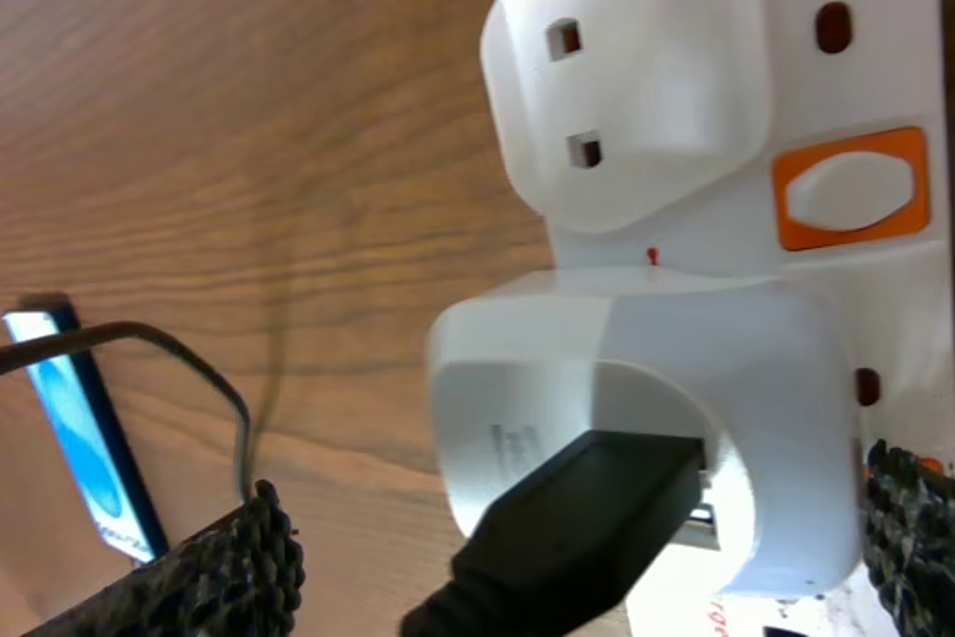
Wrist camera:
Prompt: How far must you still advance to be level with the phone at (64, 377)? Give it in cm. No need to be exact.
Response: 19 centimeters from the fingertips.

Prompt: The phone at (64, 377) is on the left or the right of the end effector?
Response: The phone at (64, 377)? left.

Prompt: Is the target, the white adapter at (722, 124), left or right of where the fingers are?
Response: That's right.

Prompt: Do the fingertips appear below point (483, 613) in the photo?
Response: No.

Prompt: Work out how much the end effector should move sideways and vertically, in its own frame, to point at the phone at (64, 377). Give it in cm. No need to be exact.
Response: Go 27 centimeters left and 9 centimeters down.

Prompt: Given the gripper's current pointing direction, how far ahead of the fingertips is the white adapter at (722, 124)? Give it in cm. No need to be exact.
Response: 2 centimeters ahead.

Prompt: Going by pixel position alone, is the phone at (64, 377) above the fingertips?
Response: Yes.

